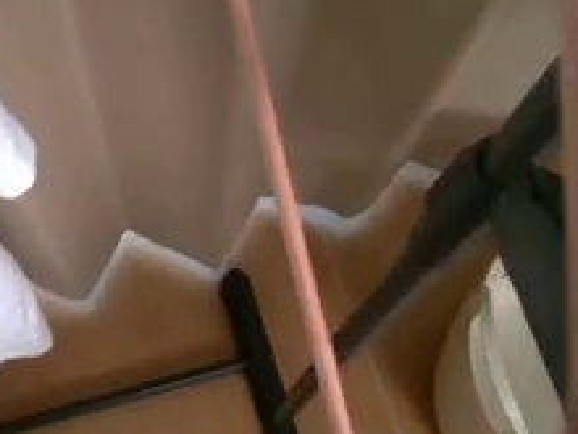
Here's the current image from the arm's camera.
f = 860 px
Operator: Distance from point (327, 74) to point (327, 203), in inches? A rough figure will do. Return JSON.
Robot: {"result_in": 13}
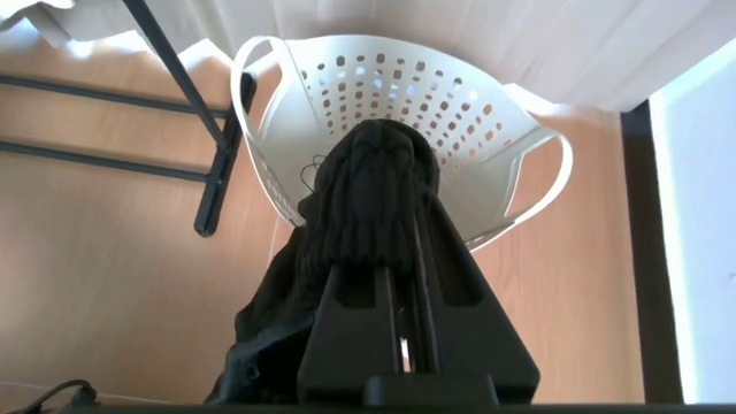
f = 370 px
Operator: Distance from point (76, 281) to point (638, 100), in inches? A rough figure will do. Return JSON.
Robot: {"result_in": 51}
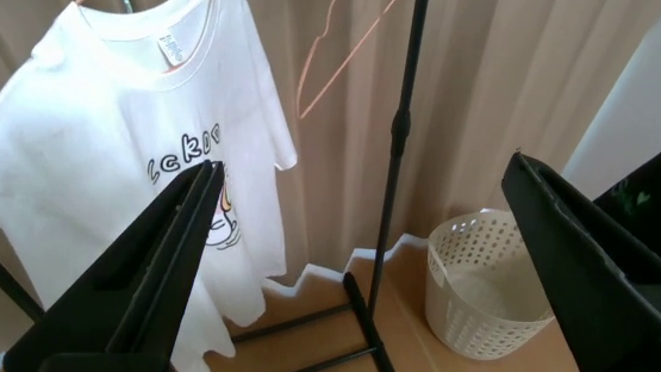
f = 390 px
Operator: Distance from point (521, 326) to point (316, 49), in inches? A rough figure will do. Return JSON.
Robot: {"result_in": 33}
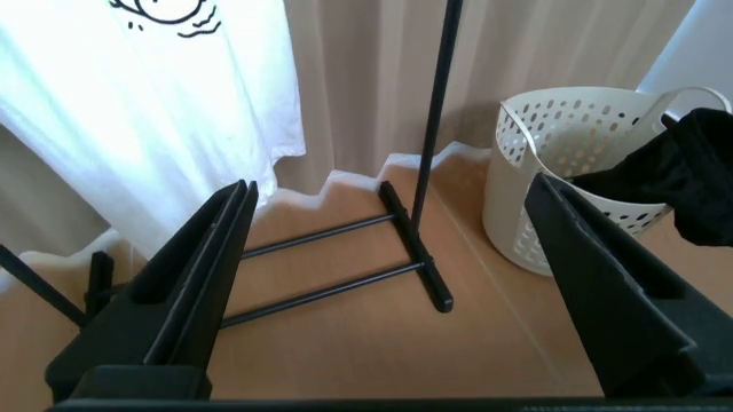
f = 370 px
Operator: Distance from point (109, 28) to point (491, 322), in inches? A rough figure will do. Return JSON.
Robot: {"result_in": 33}
